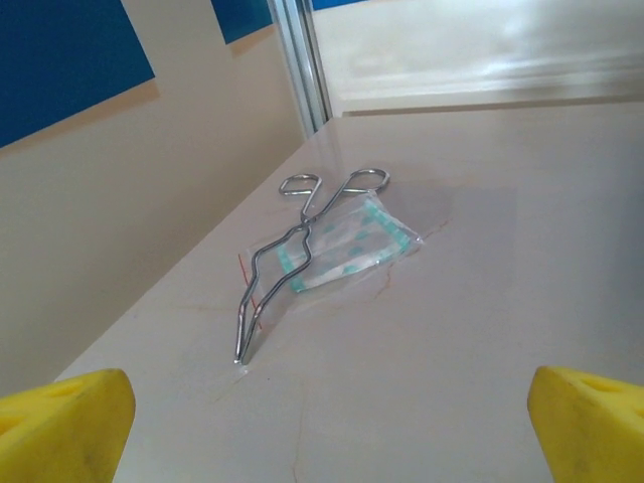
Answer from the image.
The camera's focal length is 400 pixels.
the point at <103, 239> depth from viewpoint ... 324 millimetres.
direct distance the point at <48, 144>–the point at <449, 81> ... 423 millimetres.
the point at <528, 118> distance from viewpoint ... 410 millimetres.
camera-nearest of the point at <528, 44> and the point at <48, 144> ... The point at <48, 144>.
